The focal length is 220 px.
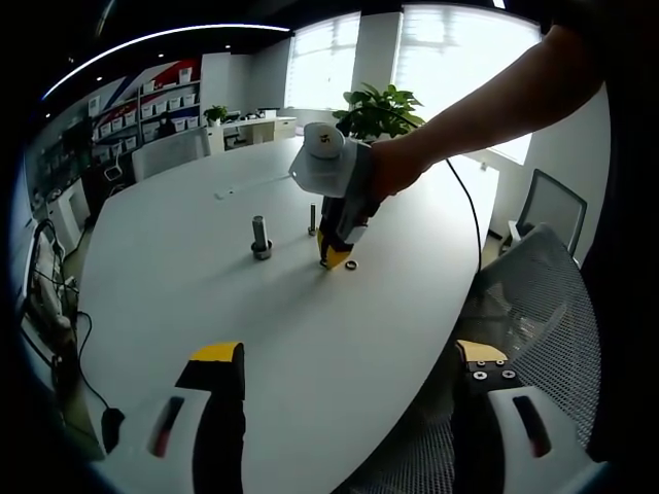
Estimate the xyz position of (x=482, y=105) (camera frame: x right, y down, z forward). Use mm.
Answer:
(157, -164, 166)

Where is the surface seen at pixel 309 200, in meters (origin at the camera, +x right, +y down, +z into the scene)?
(-0.081, -0.126, 0.520)

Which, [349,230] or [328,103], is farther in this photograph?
[328,103]

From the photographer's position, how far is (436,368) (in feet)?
0.708

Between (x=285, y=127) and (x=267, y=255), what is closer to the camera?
(x=267, y=255)

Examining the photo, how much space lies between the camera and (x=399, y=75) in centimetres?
208.6

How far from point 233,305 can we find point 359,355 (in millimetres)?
175

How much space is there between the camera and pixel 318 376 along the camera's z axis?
7.99 inches

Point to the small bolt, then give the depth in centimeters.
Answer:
(312,219), 38.6 centimeters

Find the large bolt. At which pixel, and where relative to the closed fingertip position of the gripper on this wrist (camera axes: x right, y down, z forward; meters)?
[261,236], offset (-0.128, -0.082, 0.201)

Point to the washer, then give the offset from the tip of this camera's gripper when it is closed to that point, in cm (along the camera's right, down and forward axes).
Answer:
(352, 266), offset (1.2, -3.6, 22.9)

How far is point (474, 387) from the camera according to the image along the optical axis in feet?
0.206

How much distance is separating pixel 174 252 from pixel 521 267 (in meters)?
0.620

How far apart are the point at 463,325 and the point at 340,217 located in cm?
24.7

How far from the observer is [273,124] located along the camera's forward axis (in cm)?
286.7

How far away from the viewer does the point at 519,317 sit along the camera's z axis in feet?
0.789

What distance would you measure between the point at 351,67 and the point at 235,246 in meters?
3.526

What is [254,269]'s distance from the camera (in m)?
0.318

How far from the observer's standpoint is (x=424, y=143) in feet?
0.689

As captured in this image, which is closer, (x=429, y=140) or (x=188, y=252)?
(x=429, y=140)
